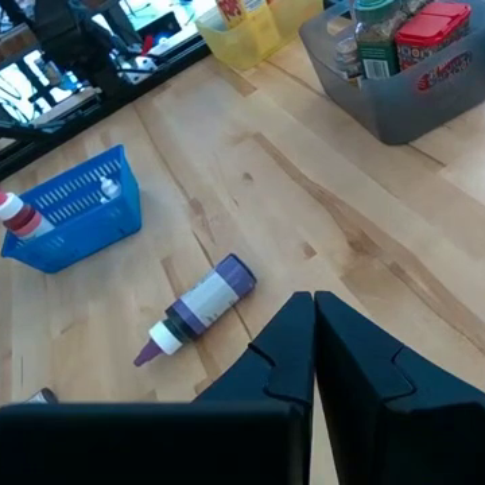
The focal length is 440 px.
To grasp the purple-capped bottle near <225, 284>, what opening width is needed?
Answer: Best guess: 3.4cm.
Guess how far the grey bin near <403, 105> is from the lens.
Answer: The grey bin near <403, 105> sits about 40.0cm away.
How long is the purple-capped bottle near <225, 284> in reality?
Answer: Around 12.0cm, longest side.
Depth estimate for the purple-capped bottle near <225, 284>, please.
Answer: The depth is 36.1cm.
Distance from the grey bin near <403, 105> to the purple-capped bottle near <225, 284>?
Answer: About 22.9cm apart.
